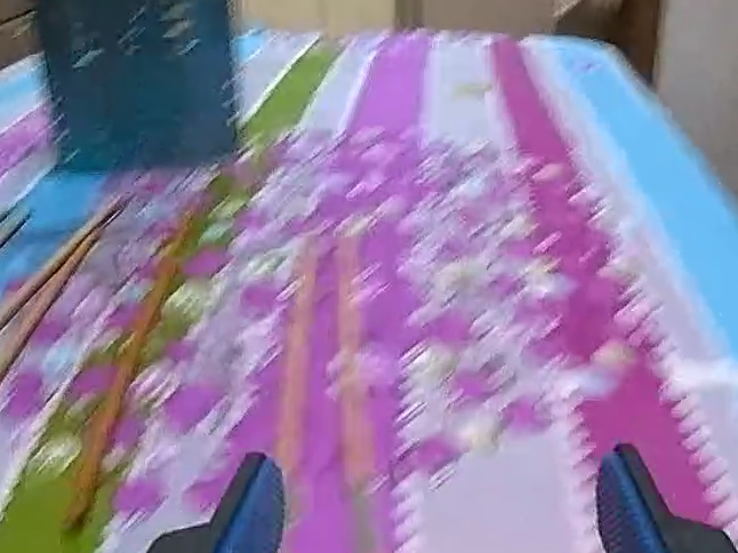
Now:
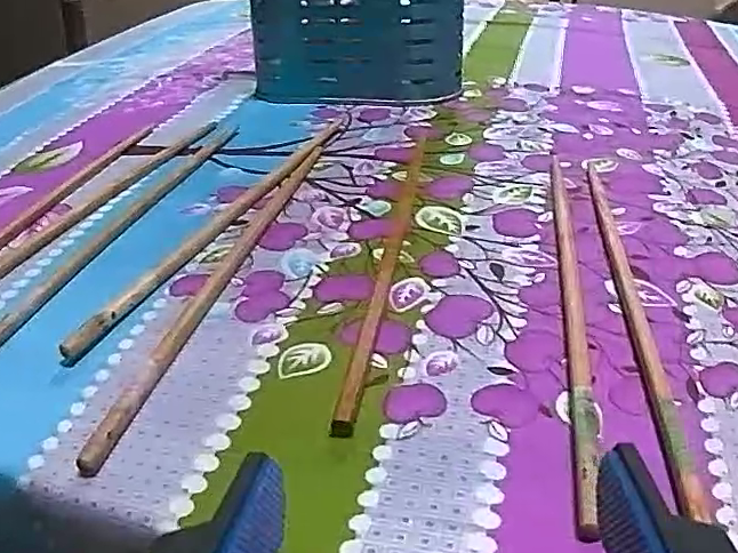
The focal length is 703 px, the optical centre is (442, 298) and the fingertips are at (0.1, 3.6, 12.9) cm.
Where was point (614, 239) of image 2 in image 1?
[348, 309]
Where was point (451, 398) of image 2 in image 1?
[167, 492]
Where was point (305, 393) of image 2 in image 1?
[49, 495]
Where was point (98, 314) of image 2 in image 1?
out of view
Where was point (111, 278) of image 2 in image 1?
out of view
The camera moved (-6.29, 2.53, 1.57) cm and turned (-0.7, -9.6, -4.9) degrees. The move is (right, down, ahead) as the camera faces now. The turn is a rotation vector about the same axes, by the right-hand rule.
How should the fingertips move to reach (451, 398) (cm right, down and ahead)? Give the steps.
Match in image 1: (167, 492)
Lens distortion: too large to triangulate
Depth by eye ~ 21.6 cm
Right of the camera = (x - centre x) * depth / focal length = (451 - 442) * 21.6 / 703 = 0.3 cm
Down from the camera = (y - centre y) * depth / focal length = (398 - 298) * 21.6 / 703 = 3.1 cm
Offset = (right, down, depth) - fingertips = (0.3, 3.1, 21.6) - (0.1, 3.6, 12.9) = (0.2, -0.5, 8.7) cm
Is that point where the fingertips would close? no
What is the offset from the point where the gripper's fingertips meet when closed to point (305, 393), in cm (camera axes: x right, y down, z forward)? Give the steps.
Match in image 1: (49, 495)
Lens distortion: too large to triangulate
Depth by eye ~ 21.8 cm
Right of the camera = (x - centre x) * depth / focal length = (305 - 442) * 21.8 / 703 = -4.2 cm
Down from the camera = (y - centre y) * depth / focal length = (393 - 298) * 21.8 / 703 = 2.9 cm
Offset = (right, down, depth) - fingertips = (-4.2, 2.9, 21.8) - (0.1, 3.6, 12.9) = (-4.3, -0.7, 8.9) cm
Is that point where the fingertips would close? no
